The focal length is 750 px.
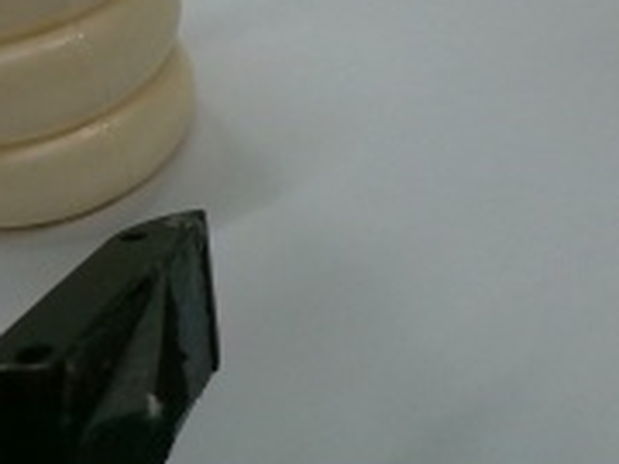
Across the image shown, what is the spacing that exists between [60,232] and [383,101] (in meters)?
0.12

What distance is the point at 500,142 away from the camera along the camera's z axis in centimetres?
26.7

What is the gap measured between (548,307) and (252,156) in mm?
112

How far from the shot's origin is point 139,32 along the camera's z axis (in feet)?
0.71

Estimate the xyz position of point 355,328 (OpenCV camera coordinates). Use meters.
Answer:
(0.014, 0.027, 0.214)

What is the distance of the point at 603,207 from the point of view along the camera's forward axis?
0.24m

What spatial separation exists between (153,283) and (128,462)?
0.02 metres

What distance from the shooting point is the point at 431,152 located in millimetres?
264

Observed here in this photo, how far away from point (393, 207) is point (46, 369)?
18.5cm

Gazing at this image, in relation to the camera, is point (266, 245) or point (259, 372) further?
point (266, 245)

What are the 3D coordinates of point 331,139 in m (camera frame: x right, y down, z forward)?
(0.009, -0.033, 0.269)

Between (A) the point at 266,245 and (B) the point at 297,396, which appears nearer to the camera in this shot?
(B) the point at 297,396

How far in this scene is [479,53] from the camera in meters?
0.30

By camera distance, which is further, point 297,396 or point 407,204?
point 407,204

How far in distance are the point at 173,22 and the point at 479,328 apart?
129mm

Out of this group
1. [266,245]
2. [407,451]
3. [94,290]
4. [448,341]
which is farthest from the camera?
[266,245]

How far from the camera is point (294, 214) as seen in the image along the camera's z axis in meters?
0.24

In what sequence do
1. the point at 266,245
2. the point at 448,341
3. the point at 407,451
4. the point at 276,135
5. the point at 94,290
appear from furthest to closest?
the point at 276,135 > the point at 266,245 > the point at 448,341 > the point at 407,451 > the point at 94,290

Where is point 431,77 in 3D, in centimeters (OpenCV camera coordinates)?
(4.9, -6.2, 29.3)

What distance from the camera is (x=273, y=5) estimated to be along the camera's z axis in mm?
328

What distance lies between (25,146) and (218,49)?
0.355 feet

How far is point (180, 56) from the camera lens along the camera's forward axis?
25.1cm

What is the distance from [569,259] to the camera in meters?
0.23
